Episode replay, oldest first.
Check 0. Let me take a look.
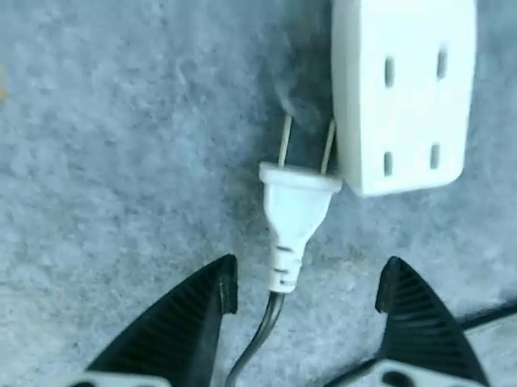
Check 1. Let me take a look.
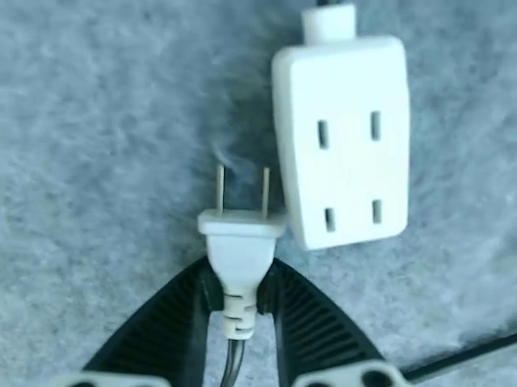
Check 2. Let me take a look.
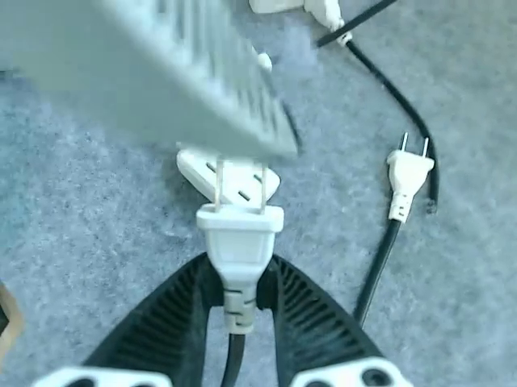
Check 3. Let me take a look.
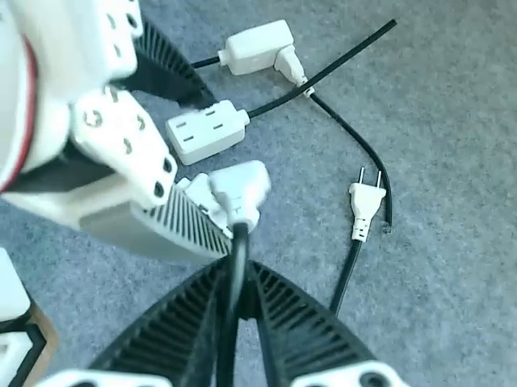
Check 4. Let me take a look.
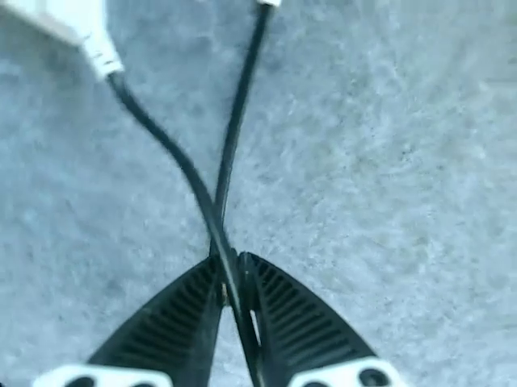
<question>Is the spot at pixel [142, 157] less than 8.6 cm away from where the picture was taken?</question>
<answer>No</answer>
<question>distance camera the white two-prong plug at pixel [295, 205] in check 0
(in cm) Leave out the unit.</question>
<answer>10.8</answer>
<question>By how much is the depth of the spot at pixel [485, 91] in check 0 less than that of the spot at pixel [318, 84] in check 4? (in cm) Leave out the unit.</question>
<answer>6.9</answer>
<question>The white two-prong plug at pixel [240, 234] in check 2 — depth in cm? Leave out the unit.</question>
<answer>10.9</answer>
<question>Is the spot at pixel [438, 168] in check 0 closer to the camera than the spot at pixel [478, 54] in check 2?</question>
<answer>Yes</answer>
